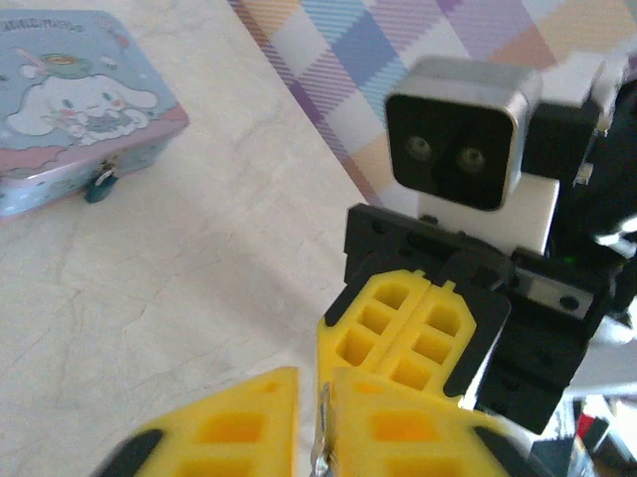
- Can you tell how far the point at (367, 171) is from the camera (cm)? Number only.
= 75.6
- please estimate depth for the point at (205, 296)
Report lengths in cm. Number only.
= 40.0
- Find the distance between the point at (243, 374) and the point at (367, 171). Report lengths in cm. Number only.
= 48.4
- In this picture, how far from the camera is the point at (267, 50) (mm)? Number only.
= 737
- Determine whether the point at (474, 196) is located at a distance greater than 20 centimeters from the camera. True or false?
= False
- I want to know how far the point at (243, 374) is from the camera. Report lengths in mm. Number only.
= 394
